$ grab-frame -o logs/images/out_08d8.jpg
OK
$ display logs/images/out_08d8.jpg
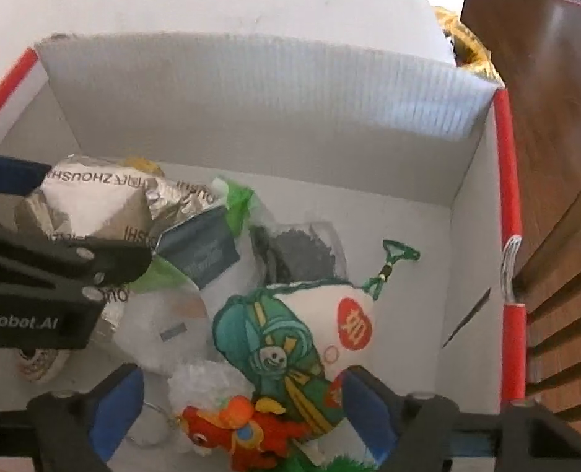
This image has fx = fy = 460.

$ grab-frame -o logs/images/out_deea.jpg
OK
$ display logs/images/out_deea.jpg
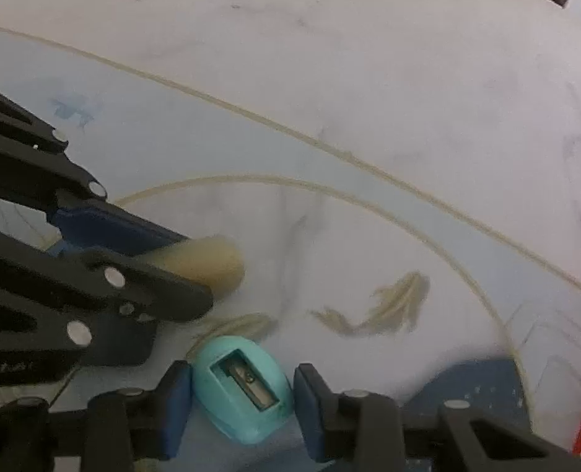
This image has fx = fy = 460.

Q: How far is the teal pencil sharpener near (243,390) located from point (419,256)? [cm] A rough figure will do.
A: about 11cm
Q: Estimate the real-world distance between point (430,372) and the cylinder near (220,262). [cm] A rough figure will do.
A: about 10cm
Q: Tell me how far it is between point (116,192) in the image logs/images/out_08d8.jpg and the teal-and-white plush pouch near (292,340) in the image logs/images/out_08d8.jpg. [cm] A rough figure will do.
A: about 10cm
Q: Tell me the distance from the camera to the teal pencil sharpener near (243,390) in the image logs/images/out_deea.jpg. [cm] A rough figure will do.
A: about 13cm
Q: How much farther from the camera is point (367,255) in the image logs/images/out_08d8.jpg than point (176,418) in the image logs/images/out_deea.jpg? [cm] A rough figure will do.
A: 17cm
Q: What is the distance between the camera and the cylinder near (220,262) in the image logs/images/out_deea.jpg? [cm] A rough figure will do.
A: about 17cm
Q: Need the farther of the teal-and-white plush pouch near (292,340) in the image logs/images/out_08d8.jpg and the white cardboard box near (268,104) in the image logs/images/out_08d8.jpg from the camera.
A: the white cardboard box
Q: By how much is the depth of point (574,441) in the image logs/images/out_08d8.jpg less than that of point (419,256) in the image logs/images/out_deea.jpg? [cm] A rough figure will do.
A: 14cm
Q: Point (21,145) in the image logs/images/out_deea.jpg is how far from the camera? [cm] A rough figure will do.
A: about 12cm
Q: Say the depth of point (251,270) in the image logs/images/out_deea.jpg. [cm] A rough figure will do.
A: about 20cm
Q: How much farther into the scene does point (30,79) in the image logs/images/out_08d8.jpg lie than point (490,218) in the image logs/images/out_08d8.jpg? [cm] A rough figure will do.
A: about 5cm
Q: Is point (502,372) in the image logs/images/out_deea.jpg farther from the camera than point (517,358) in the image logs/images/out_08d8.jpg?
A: yes
